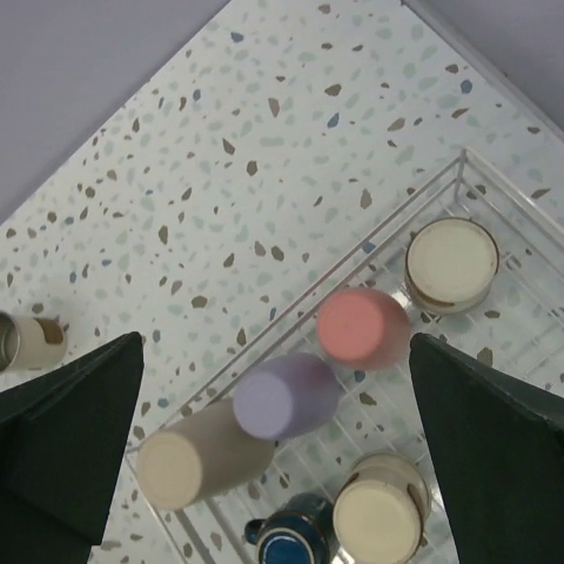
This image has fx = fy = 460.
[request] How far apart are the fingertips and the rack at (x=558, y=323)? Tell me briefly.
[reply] 39.2 centimetres.
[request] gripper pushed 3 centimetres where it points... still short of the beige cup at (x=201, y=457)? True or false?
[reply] true
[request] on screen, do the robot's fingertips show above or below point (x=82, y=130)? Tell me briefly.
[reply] The robot's fingertips appear below point (x=82, y=130) in the picture.
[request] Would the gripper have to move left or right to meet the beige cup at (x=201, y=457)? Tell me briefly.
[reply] left
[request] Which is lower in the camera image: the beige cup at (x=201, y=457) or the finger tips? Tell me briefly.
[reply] The beige cup at (x=201, y=457) is lower in the camera image.
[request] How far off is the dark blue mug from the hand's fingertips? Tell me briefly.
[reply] About 28.1 centimetres from the dark blue mug.
